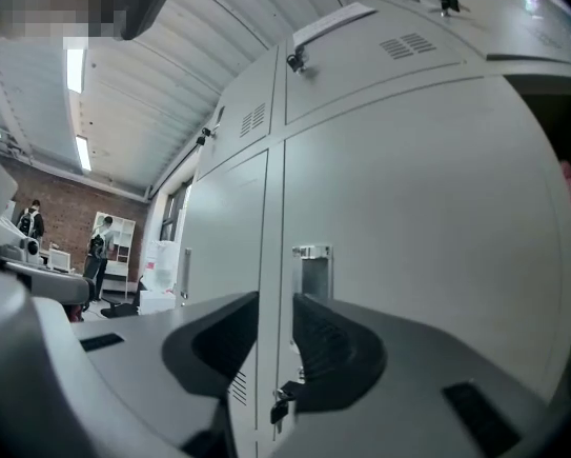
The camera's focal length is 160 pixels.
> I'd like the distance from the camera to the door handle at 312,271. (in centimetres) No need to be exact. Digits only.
15
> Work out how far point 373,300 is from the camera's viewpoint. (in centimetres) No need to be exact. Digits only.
11
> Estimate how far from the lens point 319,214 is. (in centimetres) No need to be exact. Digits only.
15
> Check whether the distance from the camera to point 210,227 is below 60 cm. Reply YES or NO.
YES
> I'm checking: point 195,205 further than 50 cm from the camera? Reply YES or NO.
NO
